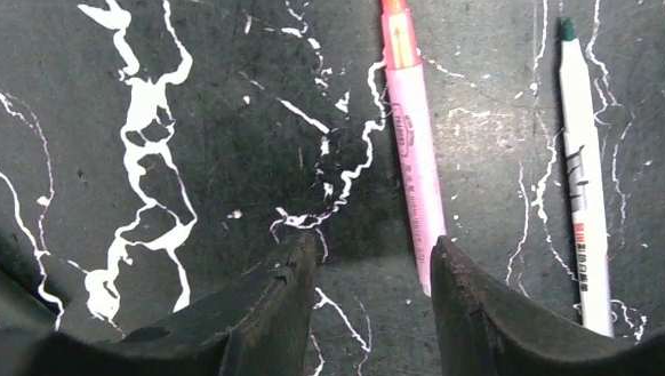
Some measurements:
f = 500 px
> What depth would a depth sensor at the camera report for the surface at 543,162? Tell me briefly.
6.4 in or so.
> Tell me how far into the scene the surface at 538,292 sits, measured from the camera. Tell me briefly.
I'd say 7.2 in.
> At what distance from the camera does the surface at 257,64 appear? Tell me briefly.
It's about 5.9 in away.
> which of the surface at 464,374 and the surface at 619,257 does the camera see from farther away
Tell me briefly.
The surface at 619,257, by depth.
